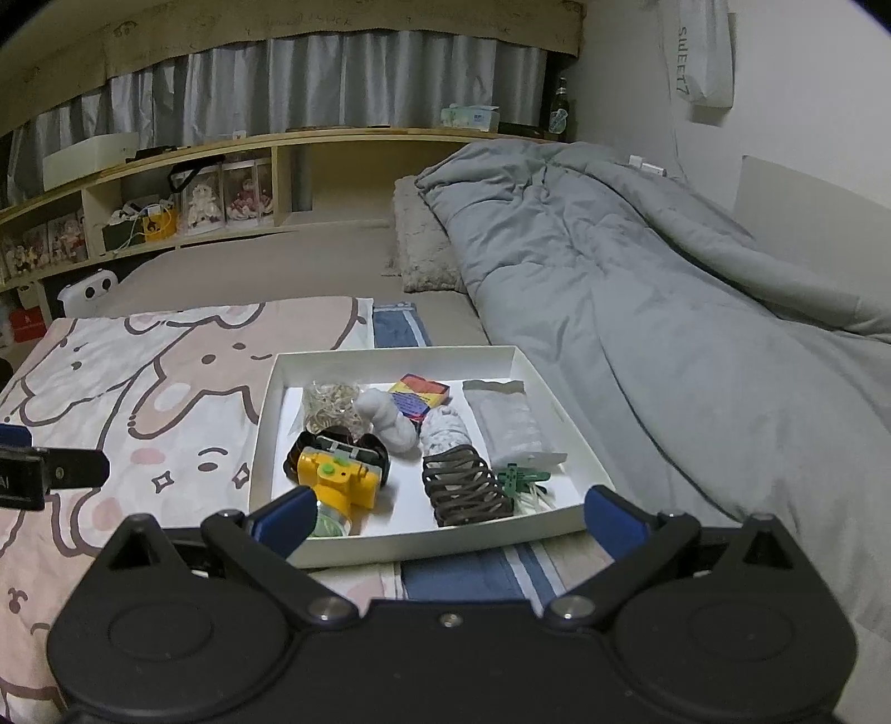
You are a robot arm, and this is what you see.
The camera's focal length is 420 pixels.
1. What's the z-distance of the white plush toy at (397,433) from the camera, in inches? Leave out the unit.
15.9
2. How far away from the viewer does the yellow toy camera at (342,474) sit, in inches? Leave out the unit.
12.8
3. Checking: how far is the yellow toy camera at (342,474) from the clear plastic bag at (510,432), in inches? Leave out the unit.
7.6
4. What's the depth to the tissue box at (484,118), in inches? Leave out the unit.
43.0
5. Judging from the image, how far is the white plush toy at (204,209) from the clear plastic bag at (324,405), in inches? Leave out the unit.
42.5
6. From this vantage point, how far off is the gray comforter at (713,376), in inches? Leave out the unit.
12.9
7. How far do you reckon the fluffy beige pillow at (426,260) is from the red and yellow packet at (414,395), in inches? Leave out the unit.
17.9
